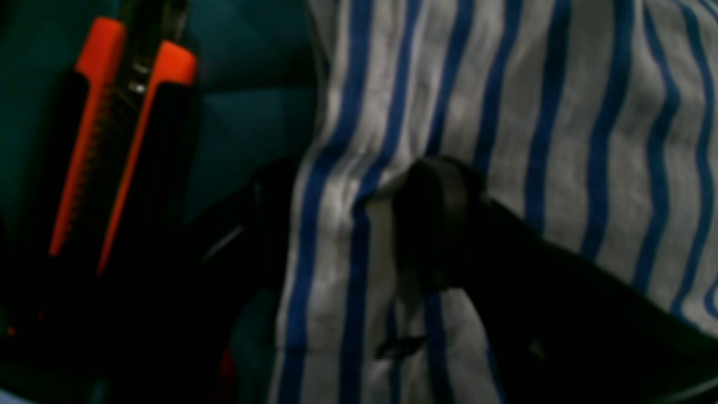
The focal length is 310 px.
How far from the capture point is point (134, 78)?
8.9cm

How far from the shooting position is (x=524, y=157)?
0.103m

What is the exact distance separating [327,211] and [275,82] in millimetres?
49

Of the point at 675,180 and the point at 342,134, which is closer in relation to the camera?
the point at 342,134

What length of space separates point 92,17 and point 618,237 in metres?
0.180

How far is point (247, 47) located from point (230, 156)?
36mm

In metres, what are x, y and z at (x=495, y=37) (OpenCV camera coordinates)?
(0.041, -0.053, 0.095)

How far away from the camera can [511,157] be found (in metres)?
0.103

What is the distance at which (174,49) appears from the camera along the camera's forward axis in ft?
0.300

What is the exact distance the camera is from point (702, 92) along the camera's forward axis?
0.346ft

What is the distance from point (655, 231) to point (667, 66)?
0.057 m

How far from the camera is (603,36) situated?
0.097 metres

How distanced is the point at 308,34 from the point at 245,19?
20 millimetres

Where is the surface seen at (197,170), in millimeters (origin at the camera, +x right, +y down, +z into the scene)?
(-58, -12, 105)

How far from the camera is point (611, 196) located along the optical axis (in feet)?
0.341

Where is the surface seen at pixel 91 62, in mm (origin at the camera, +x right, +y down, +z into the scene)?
(-78, -41, 85)

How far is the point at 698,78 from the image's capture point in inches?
4.13

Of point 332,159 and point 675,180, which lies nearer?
point 332,159

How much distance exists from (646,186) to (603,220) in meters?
0.020

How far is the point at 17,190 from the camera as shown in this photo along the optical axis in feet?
0.280
